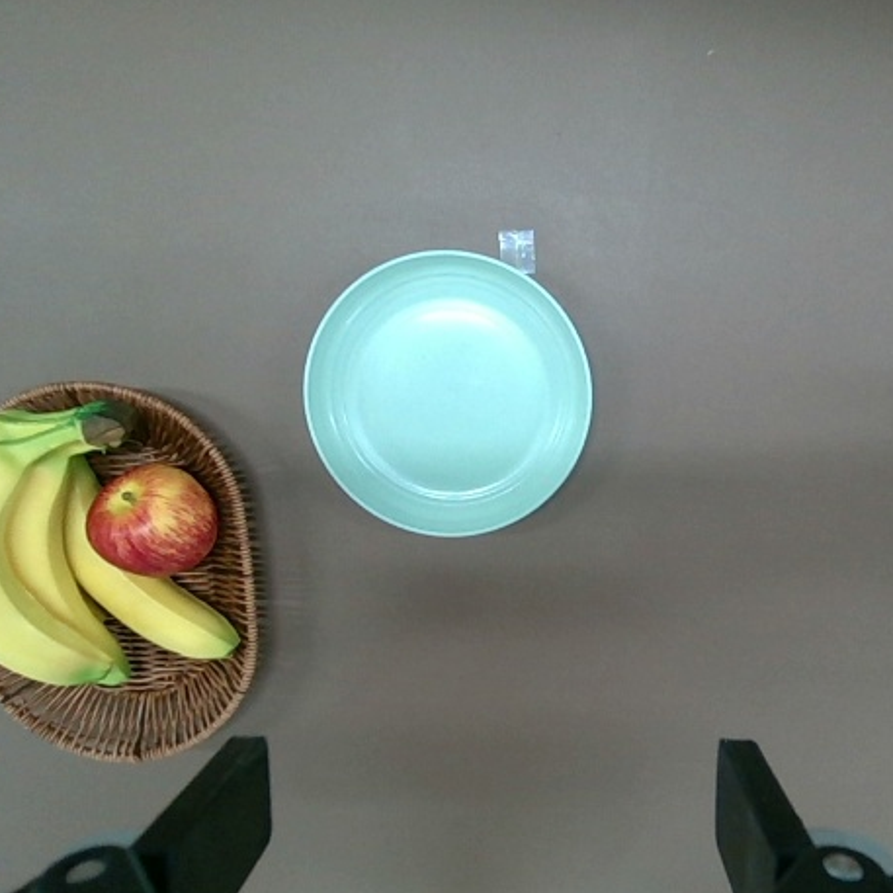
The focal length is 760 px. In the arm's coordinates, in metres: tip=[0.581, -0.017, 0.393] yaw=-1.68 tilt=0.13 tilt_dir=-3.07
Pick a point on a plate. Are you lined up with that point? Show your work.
Plate: pixel (448, 391)
Where the gripper would land: (516, 441)
Error right in the picture ~ -0.048 m
Error up in the picture ~ 0.036 m
Picture right, in the arm's axes = (cos(yaw), sin(yaw)) = (cos(-1.68), sin(-1.68)) = (-0.109, -0.994)
Picture up, in the arm's axes = (-sin(yaw), cos(yaw)) = (0.994, -0.109)
Move = error right * picture right + error up * picture up = -0.048 * (-0.109, -0.994) + 0.036 * (0.994, -0.109) = (0.041, 0.044) m
Target = tip + move = (0.581, -0.017) + (0.041, 0.044) = (0.622, 0.027) m
Length of the move = sqrt(0.041**2 + 0.044**2) = 0.060 m
Lined up (within 0.02 m)? 0.060 >= 0.02, so no
